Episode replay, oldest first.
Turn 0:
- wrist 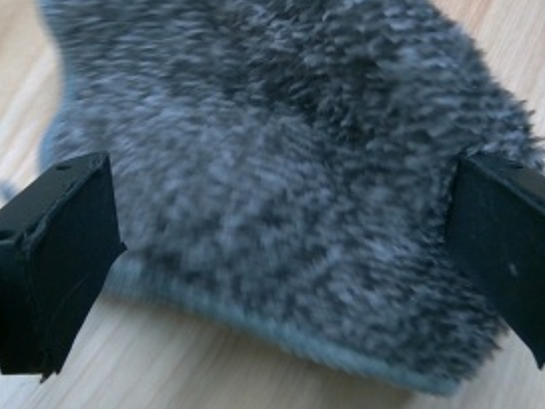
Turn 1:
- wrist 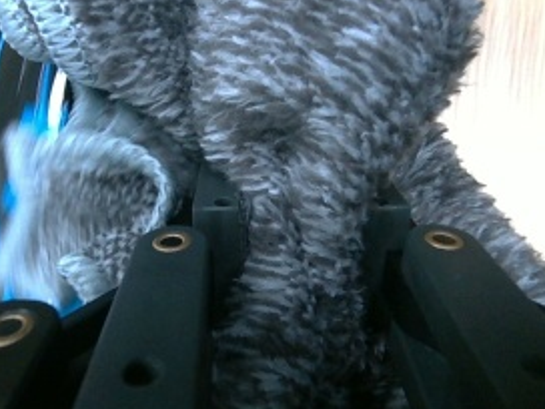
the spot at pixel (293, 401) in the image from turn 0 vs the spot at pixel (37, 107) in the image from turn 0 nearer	The spot at pixel (293, 401) in the image from turn 0.
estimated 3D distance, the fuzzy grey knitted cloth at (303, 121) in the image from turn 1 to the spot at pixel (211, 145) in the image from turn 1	1.9 cm.
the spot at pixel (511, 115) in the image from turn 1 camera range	11.3 cm.
